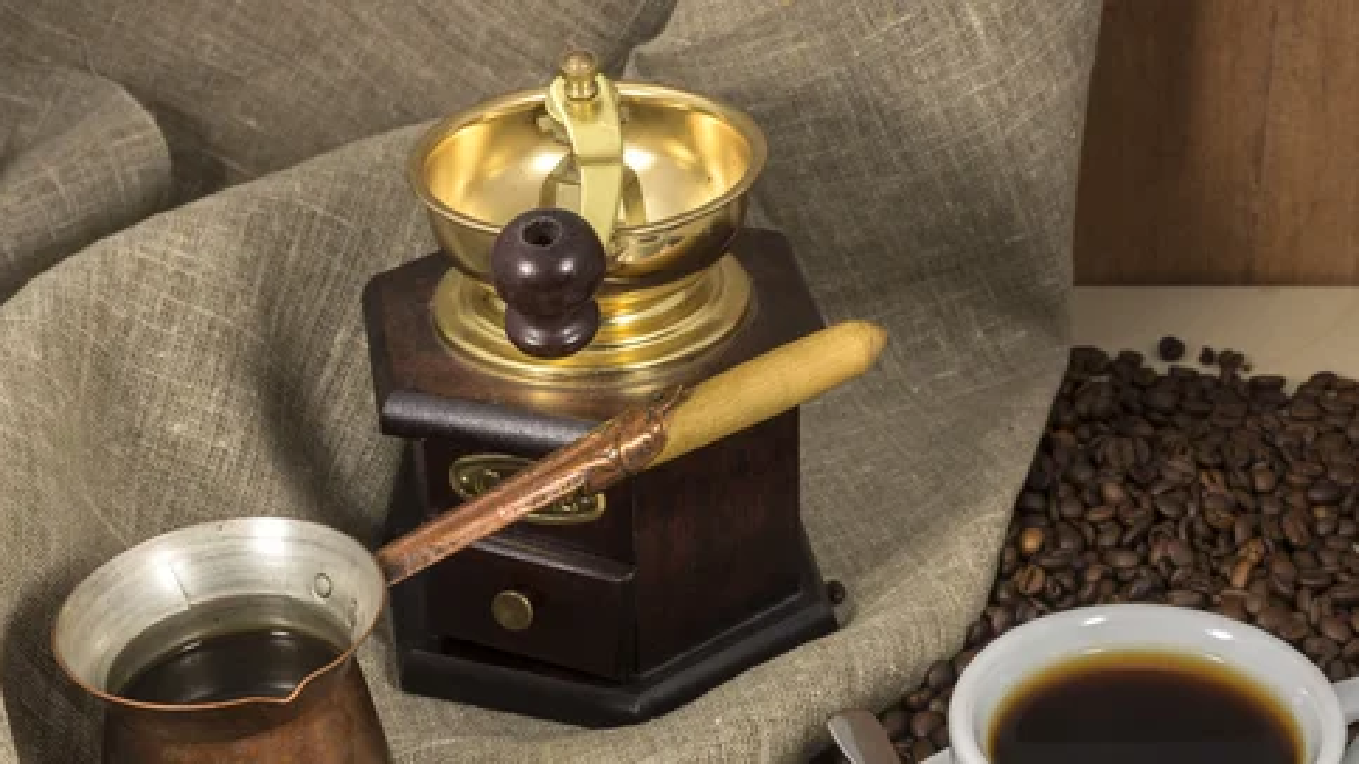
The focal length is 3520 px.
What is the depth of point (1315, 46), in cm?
116.1
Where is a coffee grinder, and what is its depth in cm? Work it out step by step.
Pixel: (565, 352)
Endpoints: (577, 54), (605, 723)
Apparent size = sqrt((605 - 577)^2 + (723 - 54)^2) = 670 px
True size: about 18.5 cm
Depth = focal length * true size / apparent size = 3520 * 18.5 / 670 = 97.2 cm
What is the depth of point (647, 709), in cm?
98.4
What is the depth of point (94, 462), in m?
0.992
